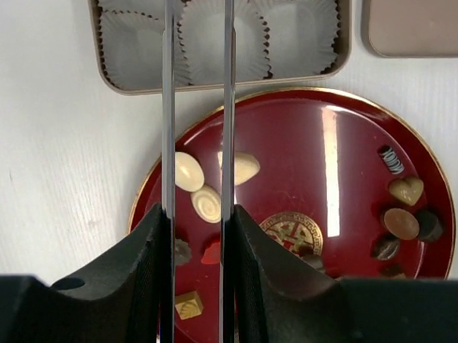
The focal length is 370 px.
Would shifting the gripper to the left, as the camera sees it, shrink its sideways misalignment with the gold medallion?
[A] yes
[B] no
[B]
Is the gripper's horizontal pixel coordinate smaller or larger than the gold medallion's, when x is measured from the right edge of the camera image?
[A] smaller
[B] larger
[B]
